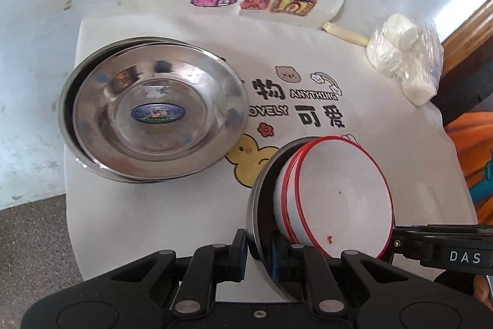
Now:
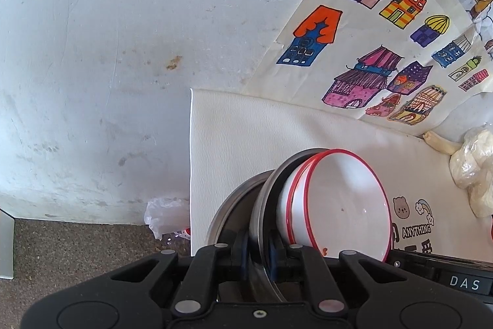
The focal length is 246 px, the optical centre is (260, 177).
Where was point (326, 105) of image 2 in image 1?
[198, 7]
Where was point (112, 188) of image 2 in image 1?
[55, 141]
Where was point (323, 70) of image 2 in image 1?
out of view
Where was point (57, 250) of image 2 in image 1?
[28, 230]
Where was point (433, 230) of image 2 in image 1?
[342, 101]
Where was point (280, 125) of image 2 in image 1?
[149, 24]
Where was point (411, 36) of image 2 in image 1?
out of view
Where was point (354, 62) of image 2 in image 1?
out of view
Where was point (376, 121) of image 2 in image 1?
[260, 15]
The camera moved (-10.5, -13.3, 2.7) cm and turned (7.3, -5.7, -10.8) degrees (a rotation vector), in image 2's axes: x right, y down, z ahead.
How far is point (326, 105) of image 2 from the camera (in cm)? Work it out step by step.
Same point in image 1: (198, 7)
Lens distortion: too large to triangulate
Depth ≈ 30.7 cm
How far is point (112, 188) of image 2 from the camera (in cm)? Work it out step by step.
Same point in image 1: (55, 141)
Lens distortion: too large to triangulate
Depth ≈ 44.8 cm
